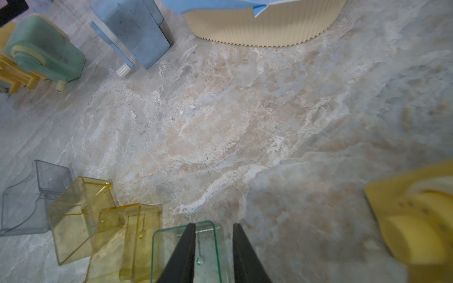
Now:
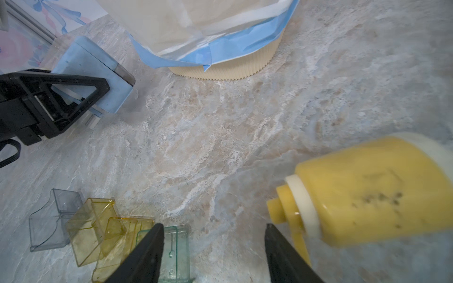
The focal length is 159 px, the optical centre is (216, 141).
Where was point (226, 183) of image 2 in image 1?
[264, 177]
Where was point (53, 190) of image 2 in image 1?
[36, 162]
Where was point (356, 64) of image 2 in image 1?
out of view
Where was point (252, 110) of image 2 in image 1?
[302, 86]
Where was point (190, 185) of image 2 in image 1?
[212, 174]
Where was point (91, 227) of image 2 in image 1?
[81, 213]
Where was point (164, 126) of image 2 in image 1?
[180, 98]
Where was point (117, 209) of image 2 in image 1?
[114, 194]
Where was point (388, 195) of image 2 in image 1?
out of view
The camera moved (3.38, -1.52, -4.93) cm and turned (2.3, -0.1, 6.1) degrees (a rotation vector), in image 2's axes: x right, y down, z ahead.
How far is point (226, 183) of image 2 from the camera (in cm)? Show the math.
Same point in image 1: (264, 177)
Lens distortion: small
Without the rotation = (264, 177) rotated by (-2.3, 0.1, -6.1) degrees = (269, 178)
Disparity in x = 269 - 226 = 43 px
Pixels from centre = 269 - 216 = 53 px
Depth = (focal length · move right - pixels from centre · move ahead) / disparity = (159 · 3.38 - 53 · (-4.93)) / 43 = (537.42 - (-261.29)) / 43 = 798.71 / 43 = 18.6 cm
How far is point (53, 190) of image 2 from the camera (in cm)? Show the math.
Same point in image 1: (36, 162)
Lens distortion: small
Without the rotation = (36, 162) rotated by (-2.3, 0.1, -6.1) degrees = (39, 188)
Disparity in x = 39 - 53 = -14 px
Pixels from centre = 39 - 216 = -177 px
Depth = (focal length · move right - pixels from centre · move ahead) / disparity = (159 · 3.38 - (-177) · (-4.93)) / (-14) = (537.42 - 872.61) / (-14) = -335.19 / (-14) = 23.9 cm
